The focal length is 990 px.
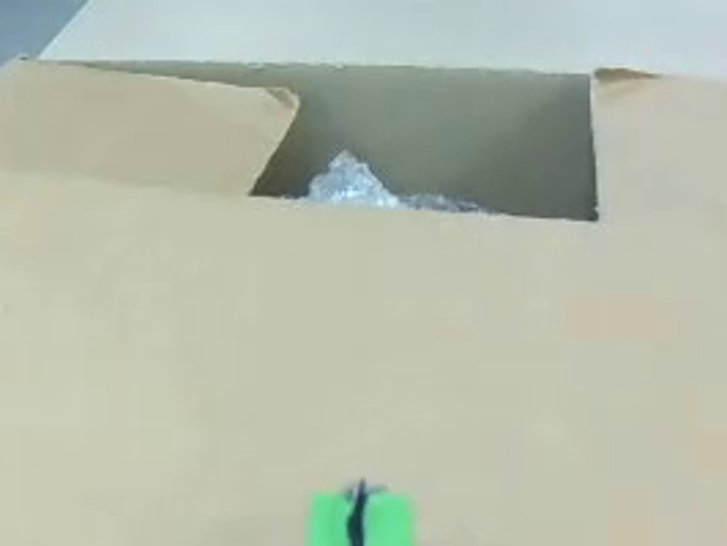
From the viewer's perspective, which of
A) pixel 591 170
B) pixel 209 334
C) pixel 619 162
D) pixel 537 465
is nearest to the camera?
pixel 537 465

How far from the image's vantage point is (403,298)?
226 mm

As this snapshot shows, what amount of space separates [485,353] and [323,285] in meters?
0.04

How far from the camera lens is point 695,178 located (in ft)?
0.92

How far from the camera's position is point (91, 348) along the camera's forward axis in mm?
216

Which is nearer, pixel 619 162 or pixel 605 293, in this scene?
pixel 605 293

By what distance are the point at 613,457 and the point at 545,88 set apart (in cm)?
19.8

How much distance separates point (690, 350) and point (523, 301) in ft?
0.13

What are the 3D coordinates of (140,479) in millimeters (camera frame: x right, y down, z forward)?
(-43, 41, 186)

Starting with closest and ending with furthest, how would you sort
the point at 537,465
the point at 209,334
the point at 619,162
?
the point at 537,465 < the point at 209,334 < the point at 619,162

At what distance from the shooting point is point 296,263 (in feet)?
0.78

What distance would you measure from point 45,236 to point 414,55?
0.17 metres

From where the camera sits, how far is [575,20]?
378 millimetres

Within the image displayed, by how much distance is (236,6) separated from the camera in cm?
40.6

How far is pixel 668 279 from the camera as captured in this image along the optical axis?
226 mm

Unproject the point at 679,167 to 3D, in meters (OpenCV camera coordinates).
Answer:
(0.096, -0.032, 0.286)

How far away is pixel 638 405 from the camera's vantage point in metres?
0.20

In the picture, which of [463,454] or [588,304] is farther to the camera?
[588,304]

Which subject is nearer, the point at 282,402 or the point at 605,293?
the point at 282,402

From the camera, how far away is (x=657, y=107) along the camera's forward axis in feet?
1.04

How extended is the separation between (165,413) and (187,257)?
5.3 cm

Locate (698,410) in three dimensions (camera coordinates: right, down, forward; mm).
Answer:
(70, 28, 194)

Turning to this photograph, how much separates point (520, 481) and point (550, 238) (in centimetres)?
7.8
